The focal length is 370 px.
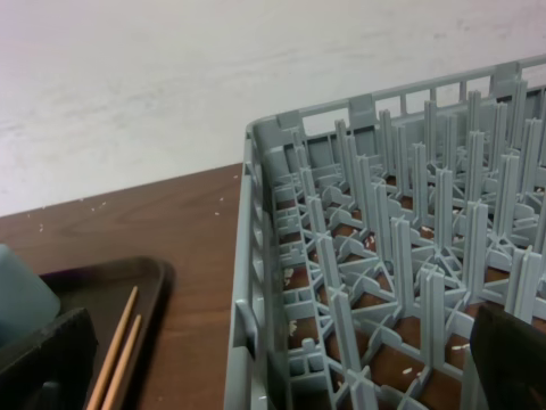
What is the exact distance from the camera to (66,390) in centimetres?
7.3

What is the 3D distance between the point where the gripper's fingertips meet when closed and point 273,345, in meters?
0.145

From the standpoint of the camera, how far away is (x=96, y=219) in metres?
0.564

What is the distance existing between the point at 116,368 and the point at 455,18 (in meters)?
0.594

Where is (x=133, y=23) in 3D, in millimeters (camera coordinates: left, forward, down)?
(192, 512, -251)

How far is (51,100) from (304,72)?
15.05 inches

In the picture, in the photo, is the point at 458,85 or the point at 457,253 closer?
the point at 457,253

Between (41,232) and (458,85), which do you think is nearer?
(458,85)

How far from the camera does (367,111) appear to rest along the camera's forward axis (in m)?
0.462

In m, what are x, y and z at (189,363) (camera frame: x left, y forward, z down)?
(0.067, 0.297, 0.127)

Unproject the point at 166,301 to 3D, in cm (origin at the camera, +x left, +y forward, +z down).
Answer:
(10.4, 36.6, 9.5)

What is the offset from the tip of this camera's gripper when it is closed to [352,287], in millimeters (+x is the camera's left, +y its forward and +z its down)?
(-62, 205, 33)

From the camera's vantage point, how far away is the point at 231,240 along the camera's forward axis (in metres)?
0.430

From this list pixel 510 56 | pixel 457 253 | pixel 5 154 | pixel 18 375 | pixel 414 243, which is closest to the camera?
pixel 18 375

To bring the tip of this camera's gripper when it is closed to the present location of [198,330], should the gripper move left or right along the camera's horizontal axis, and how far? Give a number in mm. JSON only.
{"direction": "left", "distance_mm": 68}

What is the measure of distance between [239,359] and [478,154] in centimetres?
27.4

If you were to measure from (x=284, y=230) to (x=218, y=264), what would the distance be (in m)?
0.080

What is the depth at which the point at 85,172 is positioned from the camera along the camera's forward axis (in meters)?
0.620

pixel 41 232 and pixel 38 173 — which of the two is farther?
pixel 38 173

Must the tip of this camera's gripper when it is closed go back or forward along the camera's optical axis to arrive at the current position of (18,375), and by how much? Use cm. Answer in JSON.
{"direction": "back", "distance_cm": 2.9}

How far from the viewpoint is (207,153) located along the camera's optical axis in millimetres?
605

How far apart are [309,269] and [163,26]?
39.9 cm

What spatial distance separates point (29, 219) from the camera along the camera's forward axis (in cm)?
62.3

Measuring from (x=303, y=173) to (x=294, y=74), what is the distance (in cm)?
26.8

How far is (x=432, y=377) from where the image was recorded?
0.232 m

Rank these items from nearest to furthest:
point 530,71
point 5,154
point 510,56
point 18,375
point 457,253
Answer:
point 18,375, point 457,253, point 530,71, point 510,56, point 5,154

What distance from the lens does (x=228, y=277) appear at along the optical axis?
1.235ft
